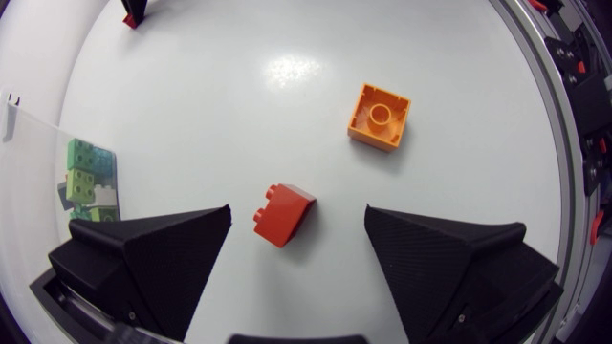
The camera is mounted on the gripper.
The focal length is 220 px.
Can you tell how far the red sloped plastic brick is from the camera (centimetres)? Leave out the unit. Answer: 11.2
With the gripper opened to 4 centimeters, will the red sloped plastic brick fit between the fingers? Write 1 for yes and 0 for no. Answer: 1
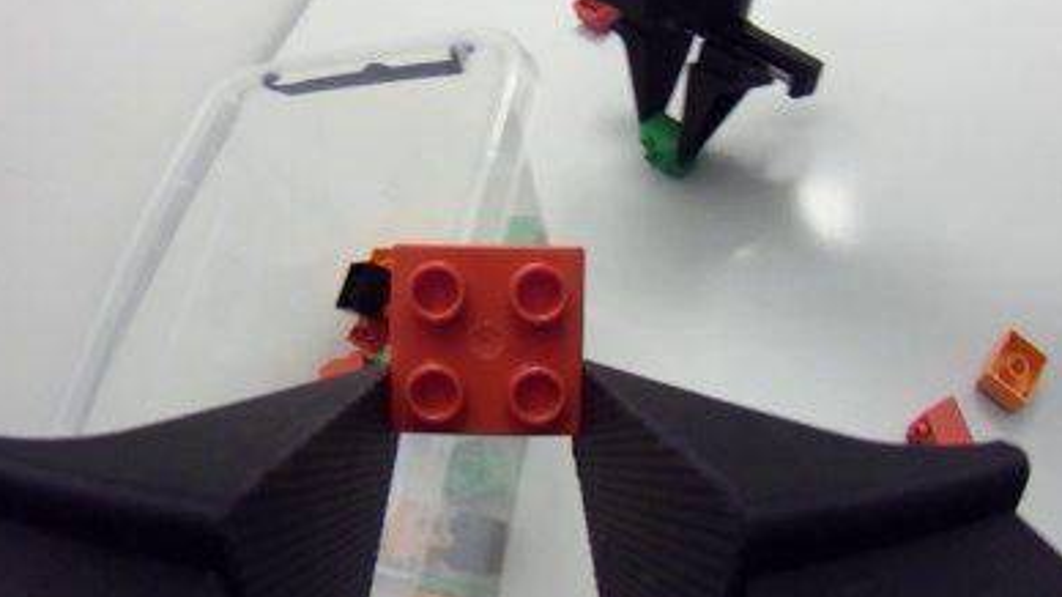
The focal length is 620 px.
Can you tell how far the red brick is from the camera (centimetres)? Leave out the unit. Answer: 10.0
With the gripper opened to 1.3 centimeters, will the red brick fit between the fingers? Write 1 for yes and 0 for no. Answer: 0
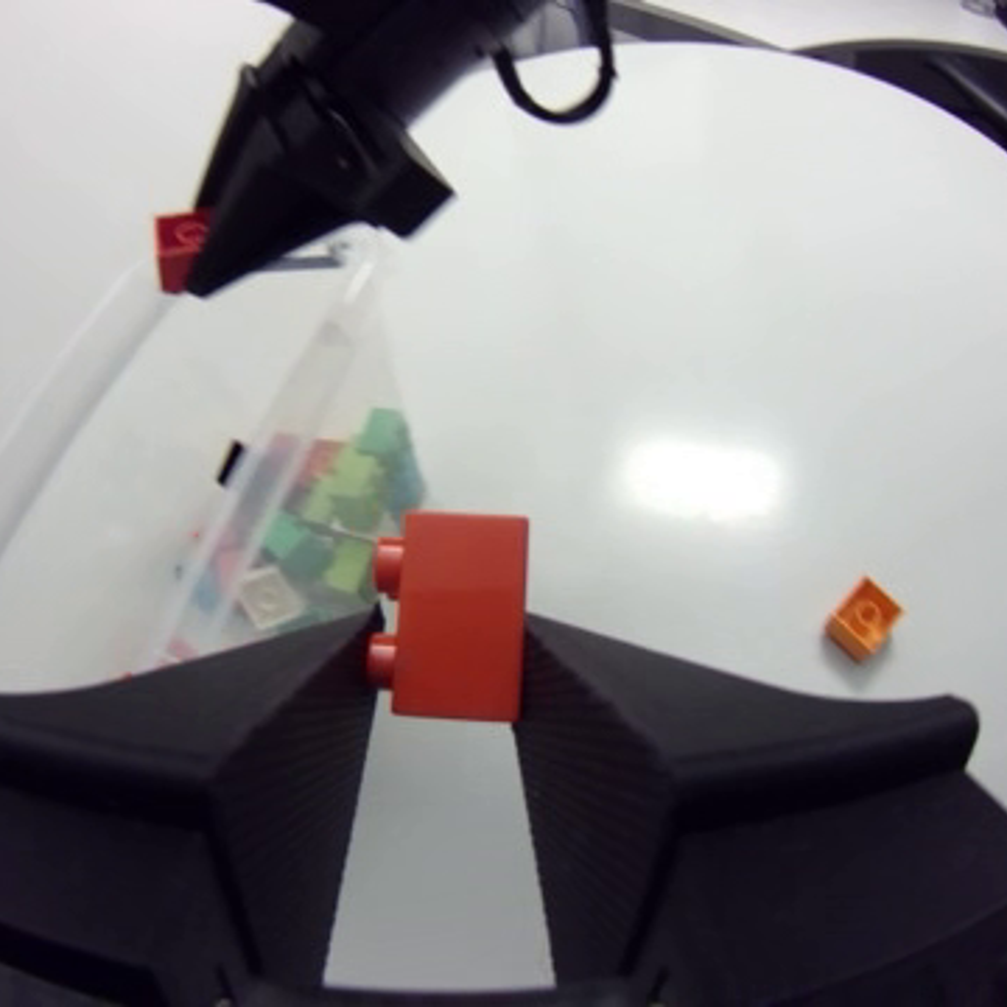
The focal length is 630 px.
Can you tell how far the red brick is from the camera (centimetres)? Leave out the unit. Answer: 10.0
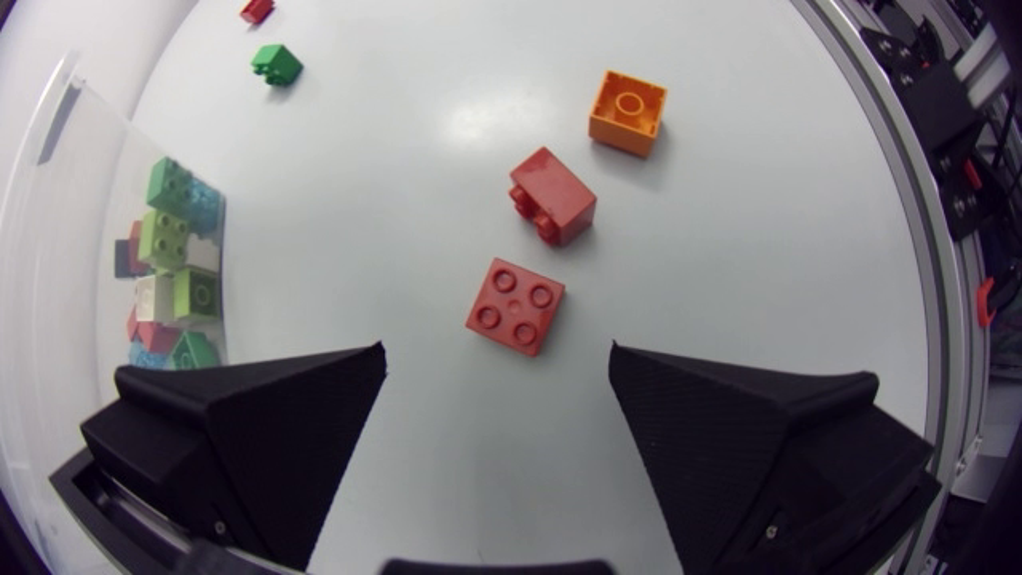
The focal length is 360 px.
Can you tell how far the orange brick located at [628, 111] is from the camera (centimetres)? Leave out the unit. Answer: 15.8
